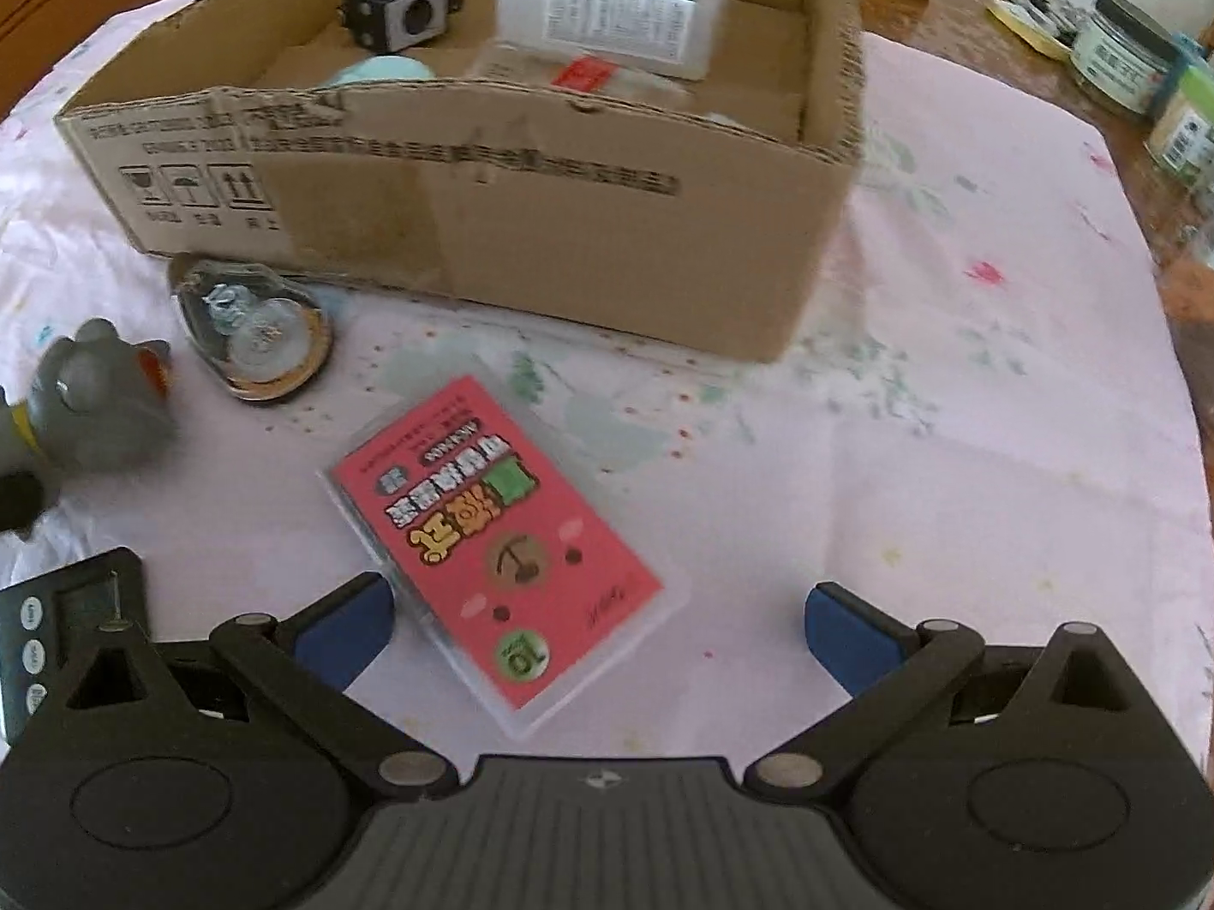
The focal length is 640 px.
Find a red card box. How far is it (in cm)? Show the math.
Location: (496, 535)
Edges: (423, 604), (570, 481)
Apparent size = sqrt((570 - 423)^2 + (604 - 481)^2) = 192 px
Real size: about 4.6 cm
Depth = focal length * real size / apparent size = 640 * 4.6 / 192 = 15.3 cm
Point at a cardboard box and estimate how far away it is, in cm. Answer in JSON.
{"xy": [487, 226], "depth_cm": 15.0}
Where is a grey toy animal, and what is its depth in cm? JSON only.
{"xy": [80, 398], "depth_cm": 12.7}
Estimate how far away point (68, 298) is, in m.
0.191
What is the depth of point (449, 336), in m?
0.181
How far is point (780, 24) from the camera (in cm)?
26.6
